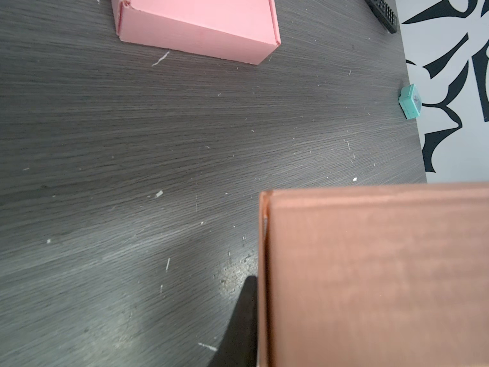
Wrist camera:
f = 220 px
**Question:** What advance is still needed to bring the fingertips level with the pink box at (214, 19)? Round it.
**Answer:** about 7 inches

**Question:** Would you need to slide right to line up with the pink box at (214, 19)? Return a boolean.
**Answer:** false

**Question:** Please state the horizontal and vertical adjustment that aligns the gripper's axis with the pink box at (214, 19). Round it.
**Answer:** left: 2 inches; up: 4 inches

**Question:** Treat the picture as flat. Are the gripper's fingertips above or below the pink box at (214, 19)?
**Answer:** below

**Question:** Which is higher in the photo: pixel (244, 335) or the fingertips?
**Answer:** the fingertips

